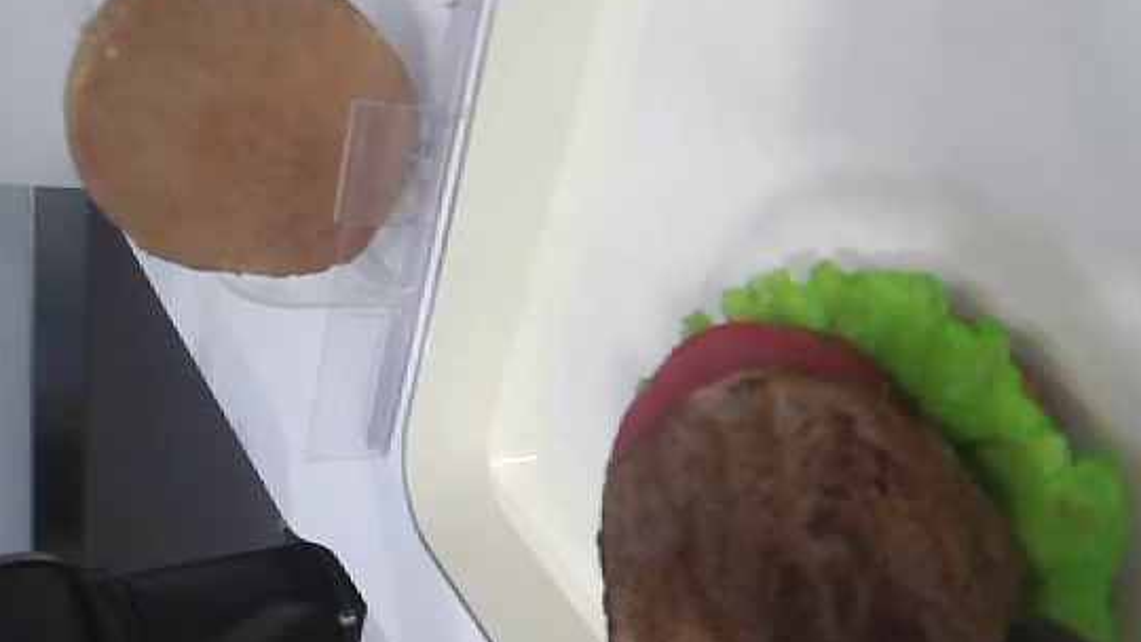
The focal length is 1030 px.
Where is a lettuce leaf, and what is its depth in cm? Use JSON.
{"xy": [1063, 499], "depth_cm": 15.6}
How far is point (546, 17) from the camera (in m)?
0.254
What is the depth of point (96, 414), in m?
0.773
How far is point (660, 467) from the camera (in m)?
0.176
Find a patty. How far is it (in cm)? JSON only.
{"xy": [814, 577], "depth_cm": 15.7}
